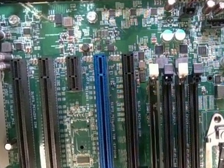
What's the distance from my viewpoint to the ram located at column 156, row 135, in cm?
18.0
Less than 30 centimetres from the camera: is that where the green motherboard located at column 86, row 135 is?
yes
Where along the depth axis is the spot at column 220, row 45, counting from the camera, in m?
0.179
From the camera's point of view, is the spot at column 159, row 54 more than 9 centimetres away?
yes
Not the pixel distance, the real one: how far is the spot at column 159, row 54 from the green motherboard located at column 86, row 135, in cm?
8.5
